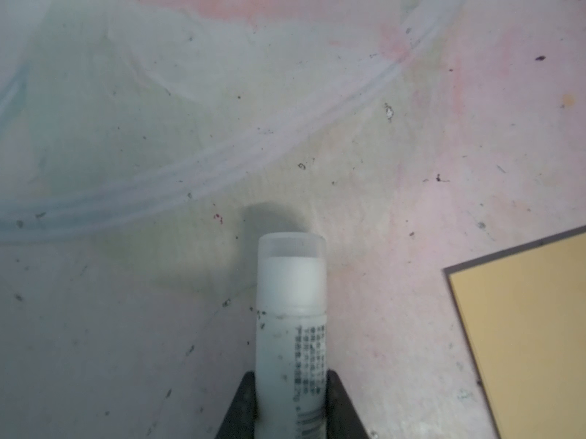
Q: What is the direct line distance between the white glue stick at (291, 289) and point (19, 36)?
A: Estimated: 17.2 centimeters.
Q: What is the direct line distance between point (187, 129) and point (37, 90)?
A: Estimated: 7.2 centimeters.
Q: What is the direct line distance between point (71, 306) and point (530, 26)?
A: Estimated: 24.3 centimeters.
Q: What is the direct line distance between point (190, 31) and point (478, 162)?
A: Estimated: 14.7 centimeters.
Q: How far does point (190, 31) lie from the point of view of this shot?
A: Close to 12.5 centimeters.
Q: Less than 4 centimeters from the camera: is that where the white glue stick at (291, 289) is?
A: No.
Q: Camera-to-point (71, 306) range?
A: About 9.8 centimeters from the camera.
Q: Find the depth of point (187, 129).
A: 11.5 centimeters, roughly.
